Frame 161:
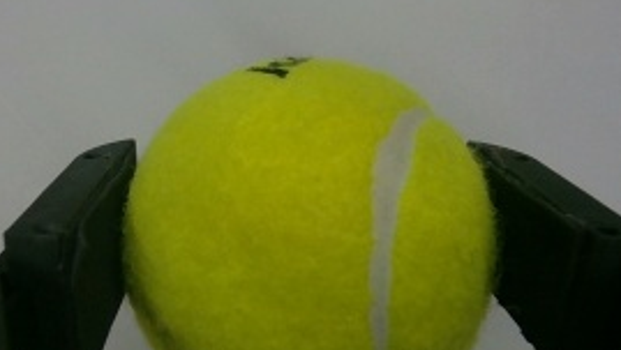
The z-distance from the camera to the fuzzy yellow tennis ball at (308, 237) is 6.6cm.
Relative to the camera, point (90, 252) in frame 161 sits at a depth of 7.0cm.
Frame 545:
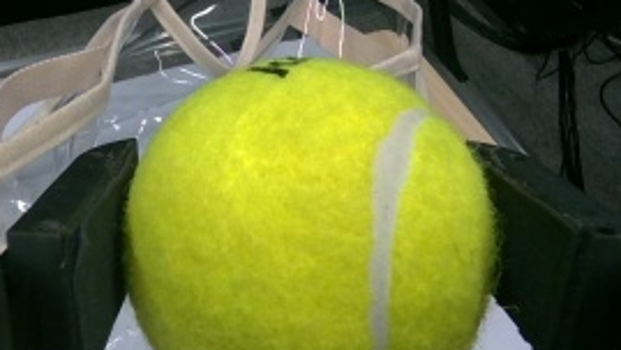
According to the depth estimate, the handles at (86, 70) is 24.8cm from the camera.
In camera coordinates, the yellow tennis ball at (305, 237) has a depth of 7.1cm.
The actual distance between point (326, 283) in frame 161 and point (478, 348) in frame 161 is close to 10.4cm.
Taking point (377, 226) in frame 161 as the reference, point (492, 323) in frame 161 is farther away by 8.7cm.
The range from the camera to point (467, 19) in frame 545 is 157.4cm.
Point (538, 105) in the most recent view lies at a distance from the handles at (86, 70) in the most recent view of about 142.1cm.
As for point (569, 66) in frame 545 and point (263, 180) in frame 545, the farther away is point (569, 66) in frame 545.
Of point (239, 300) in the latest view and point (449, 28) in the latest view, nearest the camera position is point (239, 300) in the latest view.
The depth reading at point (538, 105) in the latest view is 145.0cm.
